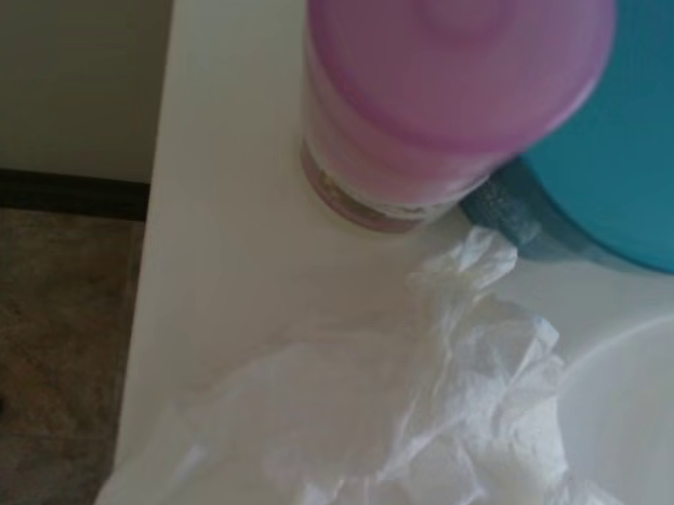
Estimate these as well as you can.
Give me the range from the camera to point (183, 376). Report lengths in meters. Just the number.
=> 0.17
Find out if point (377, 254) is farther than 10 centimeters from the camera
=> yes
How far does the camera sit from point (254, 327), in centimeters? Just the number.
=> 18
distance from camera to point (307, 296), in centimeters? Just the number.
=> 18
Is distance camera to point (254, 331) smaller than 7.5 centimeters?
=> no
